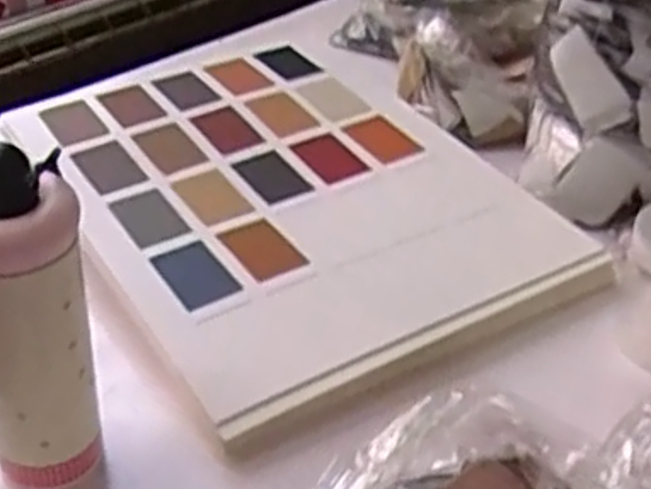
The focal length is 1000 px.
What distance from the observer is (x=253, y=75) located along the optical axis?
39.11 inches

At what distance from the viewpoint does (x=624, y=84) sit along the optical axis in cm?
82.6

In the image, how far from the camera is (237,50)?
1042mm

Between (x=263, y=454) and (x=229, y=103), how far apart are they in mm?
394

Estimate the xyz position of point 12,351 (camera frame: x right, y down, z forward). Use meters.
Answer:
(-0.185, 0.064, 0.578)

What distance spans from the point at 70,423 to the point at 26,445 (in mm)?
30

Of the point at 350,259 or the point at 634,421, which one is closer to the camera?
the point at 634,421

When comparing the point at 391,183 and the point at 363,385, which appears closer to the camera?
the point at 363,385

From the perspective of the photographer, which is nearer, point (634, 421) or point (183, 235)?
point (634, 421)

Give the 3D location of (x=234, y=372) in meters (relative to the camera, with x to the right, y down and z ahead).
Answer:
(-0.063, 0.088, 0.691)

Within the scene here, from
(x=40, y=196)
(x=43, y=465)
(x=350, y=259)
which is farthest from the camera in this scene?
(x=350, y=259)

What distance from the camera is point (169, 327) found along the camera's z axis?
2.339 feet

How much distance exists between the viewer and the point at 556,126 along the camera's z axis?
34.75 inches

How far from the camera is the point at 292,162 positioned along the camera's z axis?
2.910 ft

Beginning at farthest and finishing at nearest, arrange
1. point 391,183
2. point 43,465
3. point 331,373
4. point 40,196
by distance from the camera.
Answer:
point 391,183 → point 331,373 → point 43,465 → point 40,196

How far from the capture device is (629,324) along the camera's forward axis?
768 mm

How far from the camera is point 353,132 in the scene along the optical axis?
0.932 m

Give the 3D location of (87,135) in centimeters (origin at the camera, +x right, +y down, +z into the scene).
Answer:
(-21.7, -10.0, 89.3)

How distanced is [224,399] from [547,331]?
254 millimetres

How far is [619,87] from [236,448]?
0.428 meters

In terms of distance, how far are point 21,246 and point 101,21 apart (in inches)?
29.72

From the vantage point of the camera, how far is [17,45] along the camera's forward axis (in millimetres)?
1165

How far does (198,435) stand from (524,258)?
303 millimetres
